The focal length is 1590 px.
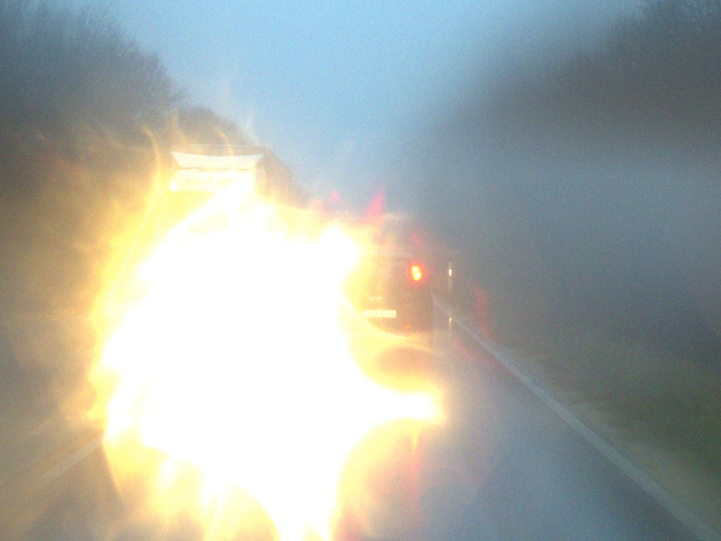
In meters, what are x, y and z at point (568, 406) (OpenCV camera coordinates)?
(2.01, 1.30, 15.33)

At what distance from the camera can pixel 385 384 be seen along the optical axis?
912 inches

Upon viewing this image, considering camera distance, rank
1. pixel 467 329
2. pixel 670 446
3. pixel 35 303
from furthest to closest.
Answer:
pixel 35 303 → pixel 467 329 → pixel 670 446

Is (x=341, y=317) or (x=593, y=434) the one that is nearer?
(x=593, y=434)

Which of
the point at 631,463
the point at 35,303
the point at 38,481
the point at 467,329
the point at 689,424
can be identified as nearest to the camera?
the point at 38,481

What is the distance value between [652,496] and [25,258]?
3736 cm

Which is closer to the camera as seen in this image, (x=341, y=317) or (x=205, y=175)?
(x=341, y=317)

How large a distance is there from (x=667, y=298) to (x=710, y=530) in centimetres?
3136

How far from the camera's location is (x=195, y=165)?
42.7 m

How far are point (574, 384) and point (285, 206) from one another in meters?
26.6

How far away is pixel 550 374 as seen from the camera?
63.0ft

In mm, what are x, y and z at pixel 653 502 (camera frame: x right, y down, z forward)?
(1812, 1424, 9819)

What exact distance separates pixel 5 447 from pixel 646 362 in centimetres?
966

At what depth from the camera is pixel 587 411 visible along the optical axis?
1504 cm

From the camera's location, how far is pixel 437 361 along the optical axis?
2319 cm

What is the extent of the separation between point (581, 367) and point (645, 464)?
324 inches

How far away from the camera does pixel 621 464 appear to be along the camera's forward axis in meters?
11.3

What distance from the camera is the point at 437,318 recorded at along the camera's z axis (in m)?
23.1

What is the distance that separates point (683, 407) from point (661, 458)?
2.57m

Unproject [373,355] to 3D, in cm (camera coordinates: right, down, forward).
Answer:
(18, 122, 2316)

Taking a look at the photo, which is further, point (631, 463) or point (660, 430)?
point (660, 430)

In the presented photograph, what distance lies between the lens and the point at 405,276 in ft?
76.2

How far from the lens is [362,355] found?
23200 mm
